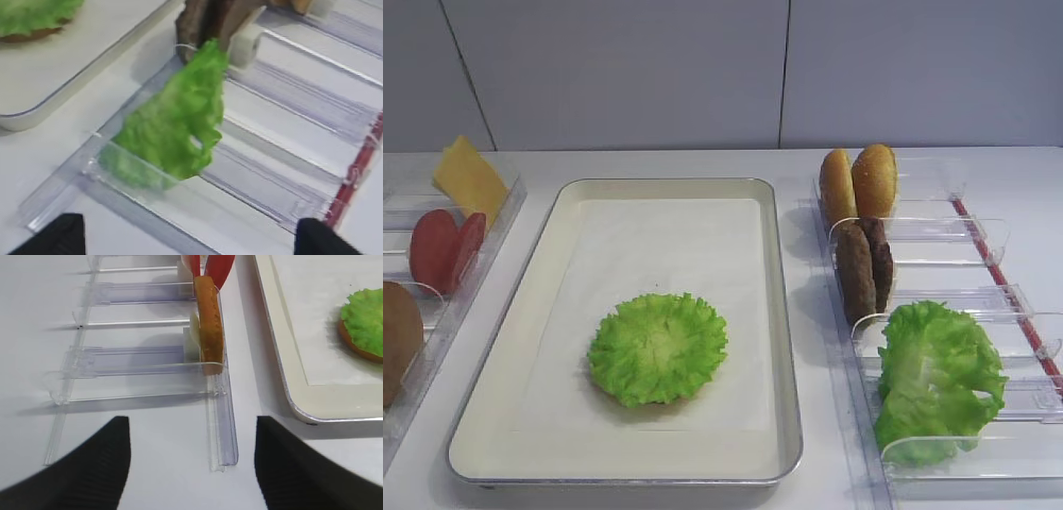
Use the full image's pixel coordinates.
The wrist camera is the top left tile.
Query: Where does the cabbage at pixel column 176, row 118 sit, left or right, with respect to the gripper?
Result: left
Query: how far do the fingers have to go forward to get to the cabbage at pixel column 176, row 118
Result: 17 cm
